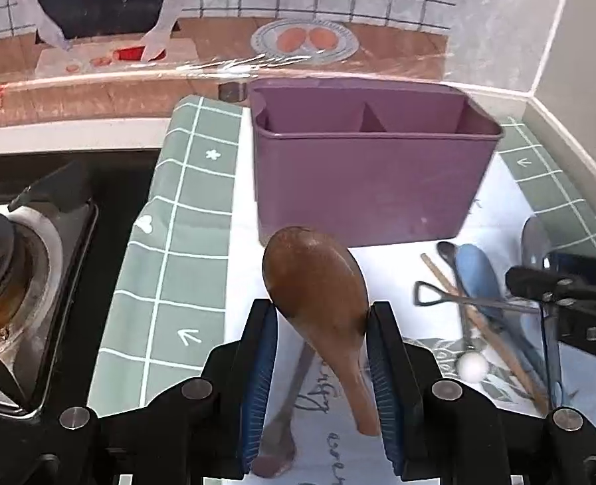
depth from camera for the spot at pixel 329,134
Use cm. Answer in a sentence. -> The estimated depth of the spot at pixel 329,134 from the camera is 25 centimeters.
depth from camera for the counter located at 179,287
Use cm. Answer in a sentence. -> The estimated depth of the counter located at 179,287 from the camera is 29 centimeters.
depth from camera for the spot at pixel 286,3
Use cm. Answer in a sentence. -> The estimated depth of the spot at pixel 286,3 from the camera is 37 centimeters.
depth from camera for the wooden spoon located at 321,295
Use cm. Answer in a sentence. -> The estimated depth of the wooden spoon located at 321,295 from the camera is 13 centimeters.
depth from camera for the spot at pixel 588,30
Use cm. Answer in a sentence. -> The estimated depth of the spot at pixel 588,30 from the camera is 33 centimeters.
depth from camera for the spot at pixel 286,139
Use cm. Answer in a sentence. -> The estimated depth of the spot at pixel 286,139 from the camera is 24 centimeters.
